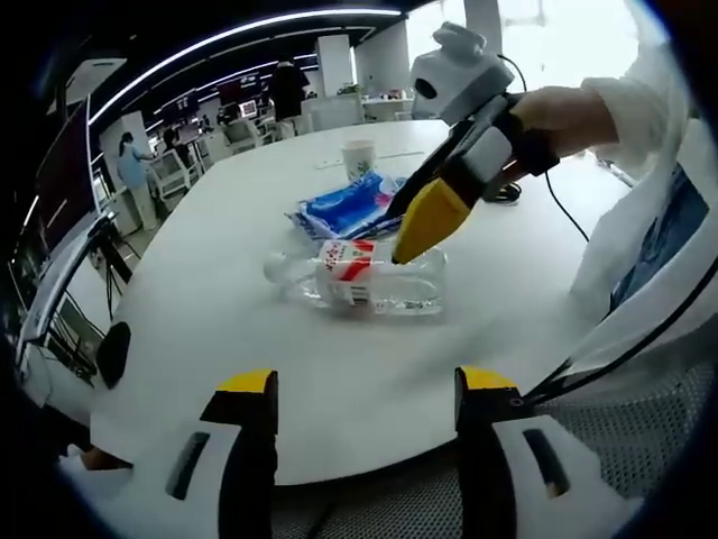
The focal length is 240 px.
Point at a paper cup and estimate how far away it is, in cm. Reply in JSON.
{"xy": [359, 158], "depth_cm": 37.6}
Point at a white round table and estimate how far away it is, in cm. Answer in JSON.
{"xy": [224, 303], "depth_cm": 24.0}
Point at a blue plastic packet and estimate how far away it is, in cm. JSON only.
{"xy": [348, 207], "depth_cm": 31.0}
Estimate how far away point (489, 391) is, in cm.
8.1
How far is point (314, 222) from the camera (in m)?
0.272
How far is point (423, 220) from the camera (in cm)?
11.9
